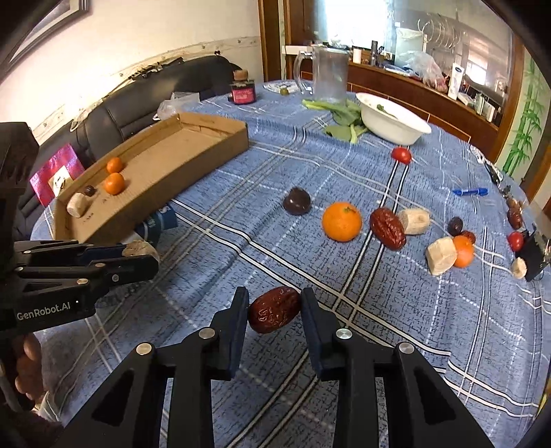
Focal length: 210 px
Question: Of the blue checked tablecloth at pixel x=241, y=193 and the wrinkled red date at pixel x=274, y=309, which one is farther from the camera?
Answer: blue checked tablecloth

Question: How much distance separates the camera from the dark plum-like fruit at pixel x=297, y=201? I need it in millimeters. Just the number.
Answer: 197

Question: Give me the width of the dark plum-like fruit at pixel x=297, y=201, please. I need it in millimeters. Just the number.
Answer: 27

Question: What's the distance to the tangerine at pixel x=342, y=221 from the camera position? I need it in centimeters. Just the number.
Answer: 17.0

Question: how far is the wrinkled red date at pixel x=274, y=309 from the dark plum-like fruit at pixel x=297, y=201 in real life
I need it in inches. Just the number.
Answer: 4.6

